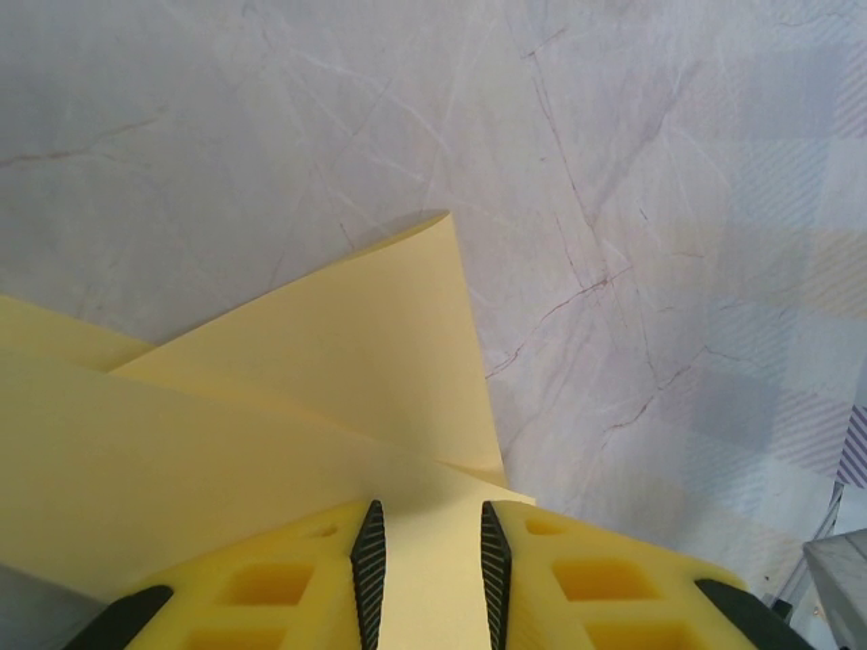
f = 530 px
**Question:** State the up/down offset of the yellow sheet at 130,477 from the gripper's pointing line in the gripper's own frame.
**Answer:** 27 mm up.

**Question:** Could you work out how far sideways the hand has to go to line up with the yellow sheet at 130,477?
**Answer:** 37 mm to the left.

